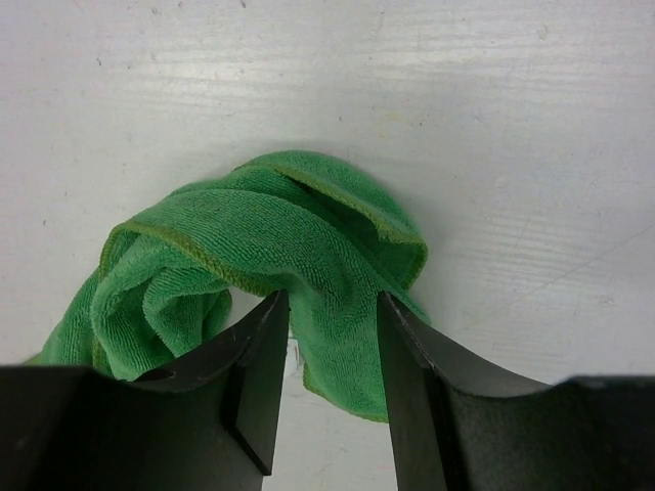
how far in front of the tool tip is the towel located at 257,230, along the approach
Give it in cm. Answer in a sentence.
Along where the gripper points, the separation between its tips and the towel located at 257,230 is 1.7 centimetres.

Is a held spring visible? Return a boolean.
False

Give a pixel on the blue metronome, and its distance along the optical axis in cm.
This photo doesn't show any blue metronome.

